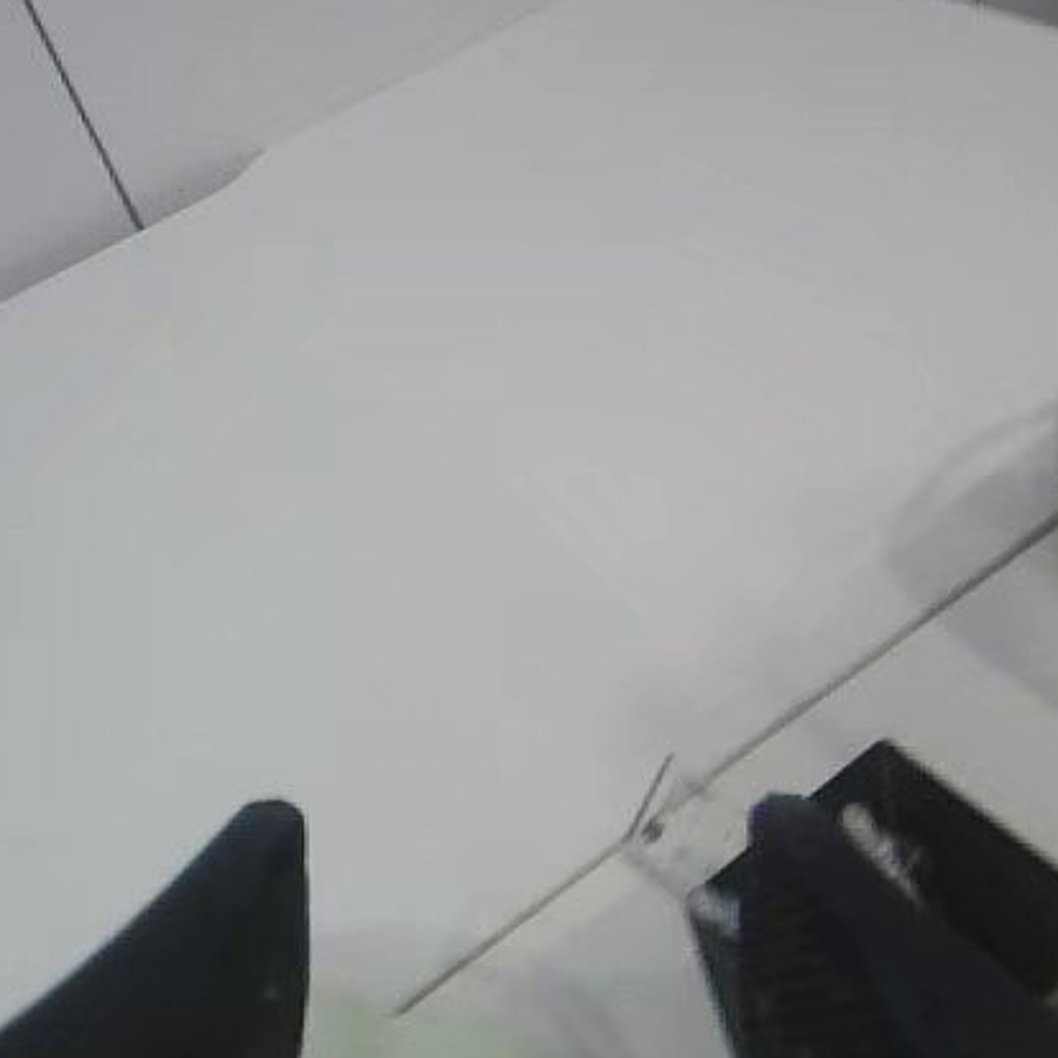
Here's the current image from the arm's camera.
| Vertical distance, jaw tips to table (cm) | 28.3 |
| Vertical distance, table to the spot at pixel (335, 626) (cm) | 0.0 |
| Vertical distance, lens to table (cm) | 38.9 |
